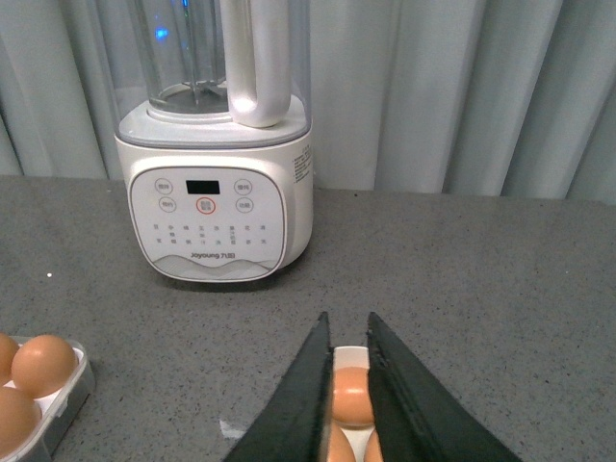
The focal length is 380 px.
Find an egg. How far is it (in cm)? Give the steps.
Position in the image: (45, 361)
Opposite edges: (19, 349), (66, 380)
Size in pixels = sqrt((66 - 19)^2 + (380 - 349)^2) = 56 px
Physical size ≈ 4.1 cm
Depth = focal length * physical size / size in pixels = 380 * 4.1 / 56 = 27.8 cm
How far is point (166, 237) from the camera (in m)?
0.378
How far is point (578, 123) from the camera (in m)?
0.585
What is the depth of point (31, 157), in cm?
65.1
